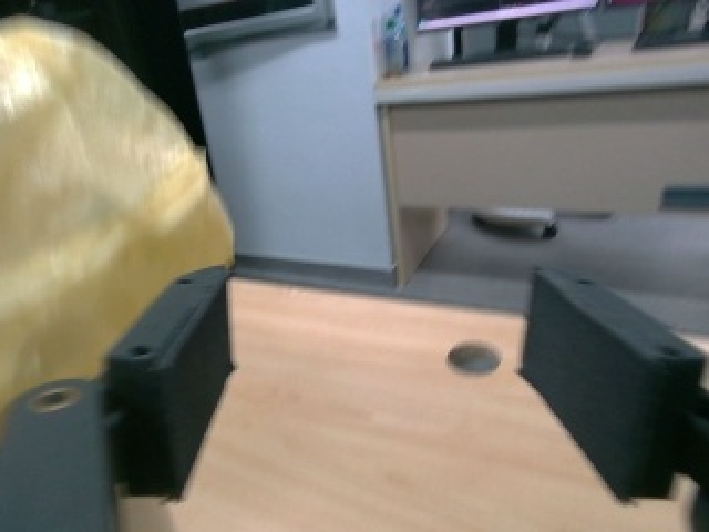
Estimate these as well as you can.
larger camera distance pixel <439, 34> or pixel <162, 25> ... pixel <439, 34>
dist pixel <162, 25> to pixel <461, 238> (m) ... 1.4
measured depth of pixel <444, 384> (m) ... 0.4
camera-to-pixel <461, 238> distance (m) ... 2.1
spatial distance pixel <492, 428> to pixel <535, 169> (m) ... 1.2
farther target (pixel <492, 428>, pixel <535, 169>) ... pixel <535, 169>
